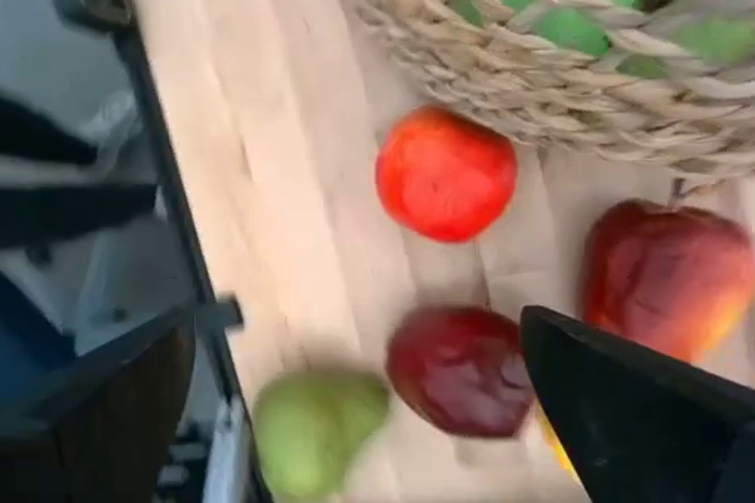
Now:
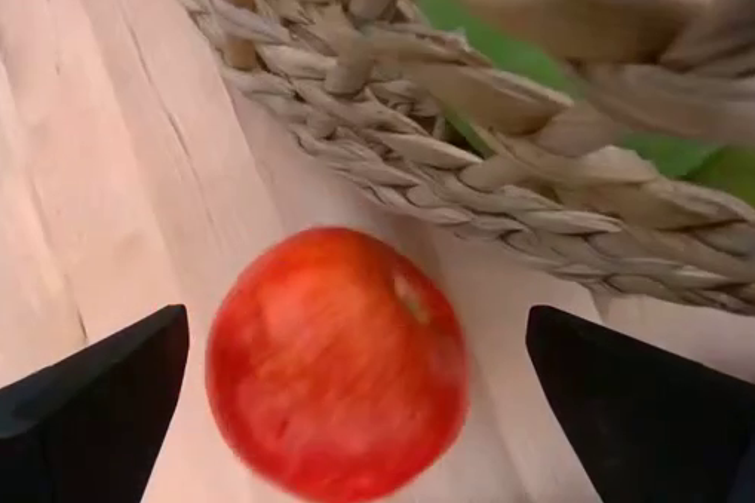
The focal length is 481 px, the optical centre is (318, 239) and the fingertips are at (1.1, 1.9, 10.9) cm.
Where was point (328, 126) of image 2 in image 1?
[412, 46]
